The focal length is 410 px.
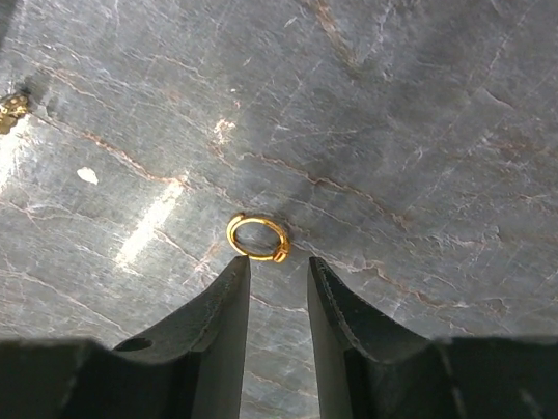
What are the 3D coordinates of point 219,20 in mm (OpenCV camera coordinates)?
(-15, -49, 105)

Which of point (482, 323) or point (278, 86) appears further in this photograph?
point (482, 323)

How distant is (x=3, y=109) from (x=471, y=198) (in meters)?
0.15

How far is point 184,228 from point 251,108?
0.06 m

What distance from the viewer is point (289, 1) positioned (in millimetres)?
100

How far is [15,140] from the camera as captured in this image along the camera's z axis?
0.14m

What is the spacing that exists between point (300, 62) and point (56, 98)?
7.5 centimetres

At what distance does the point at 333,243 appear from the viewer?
0.15 metres

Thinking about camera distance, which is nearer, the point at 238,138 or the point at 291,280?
the point at 238,138

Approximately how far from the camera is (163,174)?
14.0 centimetres

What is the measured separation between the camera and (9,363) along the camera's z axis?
0.03 metres

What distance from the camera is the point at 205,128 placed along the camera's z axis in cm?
12.6

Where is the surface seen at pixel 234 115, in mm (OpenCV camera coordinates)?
(-13, -28, 123)

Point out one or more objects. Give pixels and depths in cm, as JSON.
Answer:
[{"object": "grey marbled tabletop", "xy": [451, 115], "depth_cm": 11.6}]

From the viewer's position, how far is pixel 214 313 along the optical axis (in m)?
0.09

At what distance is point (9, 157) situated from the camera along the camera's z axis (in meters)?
0.14

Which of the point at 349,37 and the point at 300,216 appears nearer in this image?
the point at 349,37

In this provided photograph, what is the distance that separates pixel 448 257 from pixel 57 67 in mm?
147
